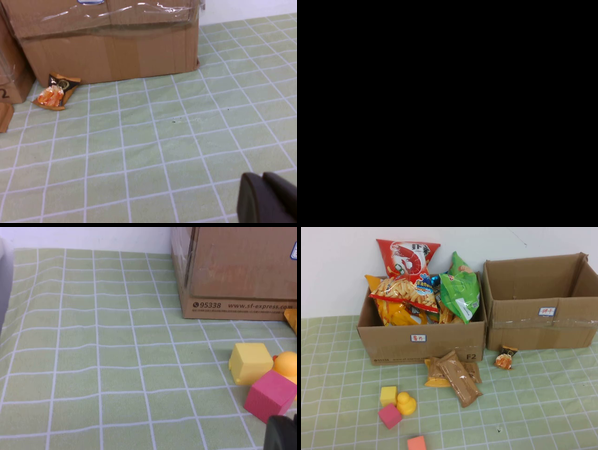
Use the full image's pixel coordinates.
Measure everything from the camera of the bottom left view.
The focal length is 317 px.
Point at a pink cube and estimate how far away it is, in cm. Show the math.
Pixel: (270, 395)
Endpoints: (257, 417), (283, 376)
Span in the image = √((283 - 257)² + (417 - 376)²) = 49 px
Physical span ≈ 5.1 cm
Depth = focal length · physical span / span in the image = 317 · 5.1 / 49 = 33.0 cm
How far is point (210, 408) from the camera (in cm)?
34.3
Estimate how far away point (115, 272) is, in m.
0.544
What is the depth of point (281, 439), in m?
0.092
